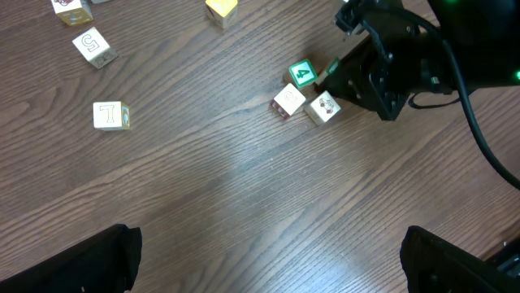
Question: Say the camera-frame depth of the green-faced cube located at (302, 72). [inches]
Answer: 13.2

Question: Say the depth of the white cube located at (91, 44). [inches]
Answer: 11.8

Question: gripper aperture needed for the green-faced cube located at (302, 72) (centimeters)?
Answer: 2.9

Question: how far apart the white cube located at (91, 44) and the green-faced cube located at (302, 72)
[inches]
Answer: 9.9

